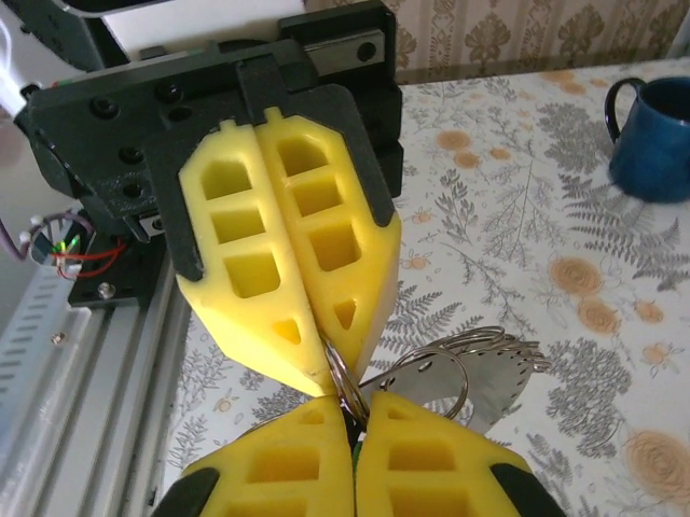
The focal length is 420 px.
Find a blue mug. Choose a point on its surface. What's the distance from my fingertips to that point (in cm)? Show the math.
Where the fingertips would meet: at (353, 418), depth: about 9.3 cm
Blue mug: at (650, 162), depth: about 37.2 cm
Ahead = object depth - fingertip depth = 37.2 - 9.3 = 27.9 cm
Right of the fingertips: about 26.9 cm
Down from the fingertips: about -12.2 cm
Total distance = sqrt(ahead^2 + right^2 + down^2) = sqrt(27.9^2 + 26.9^2 + (-12.2)^2) = 40.6 cm
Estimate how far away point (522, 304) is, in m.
0.33
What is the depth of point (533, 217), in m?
0.40
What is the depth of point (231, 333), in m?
0.09
